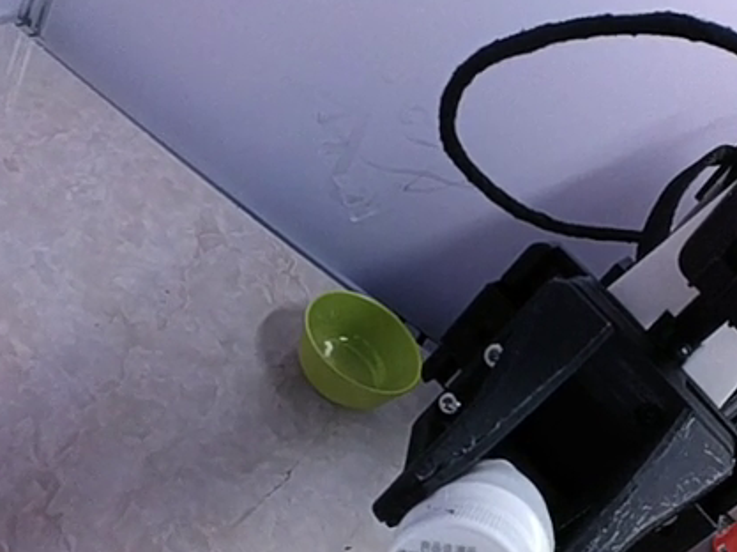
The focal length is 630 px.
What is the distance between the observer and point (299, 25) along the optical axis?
64.3 centimetres

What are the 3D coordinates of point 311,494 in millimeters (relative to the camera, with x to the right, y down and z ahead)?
(-45, 161, 446)

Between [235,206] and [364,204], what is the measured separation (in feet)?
0.478

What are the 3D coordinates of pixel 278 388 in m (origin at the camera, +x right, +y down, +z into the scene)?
(-0.075, 0.091, 0.505)

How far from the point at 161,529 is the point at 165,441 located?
68 millimetres

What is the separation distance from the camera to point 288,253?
64.4 centimetres

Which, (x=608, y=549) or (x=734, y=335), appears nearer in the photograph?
(x=608, y=549)

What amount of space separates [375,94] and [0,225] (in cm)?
39.4

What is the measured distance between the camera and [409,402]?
57.6 centimetres

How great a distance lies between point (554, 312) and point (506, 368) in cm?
2.5

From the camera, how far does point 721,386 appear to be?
0.163 m

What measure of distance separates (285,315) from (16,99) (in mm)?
372

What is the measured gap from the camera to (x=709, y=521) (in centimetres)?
14.9

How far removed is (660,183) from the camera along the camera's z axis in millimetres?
581

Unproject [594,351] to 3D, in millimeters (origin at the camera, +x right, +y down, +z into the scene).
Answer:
(55, 18, 144)

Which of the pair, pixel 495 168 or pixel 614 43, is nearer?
pixel 614 43

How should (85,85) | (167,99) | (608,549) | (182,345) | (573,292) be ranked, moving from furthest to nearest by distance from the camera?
1. (167,99)
2. (85,85)
3. (182,345)
4. (573,292)
5. (608,549)

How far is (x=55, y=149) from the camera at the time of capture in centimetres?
56.2

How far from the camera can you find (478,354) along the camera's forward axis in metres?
0.179

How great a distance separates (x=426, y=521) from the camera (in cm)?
8.9

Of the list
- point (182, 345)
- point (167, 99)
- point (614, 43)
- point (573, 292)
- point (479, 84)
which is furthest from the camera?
point (167, 99)

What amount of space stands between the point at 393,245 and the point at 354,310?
0.169 meters

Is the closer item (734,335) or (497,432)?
(497,432)
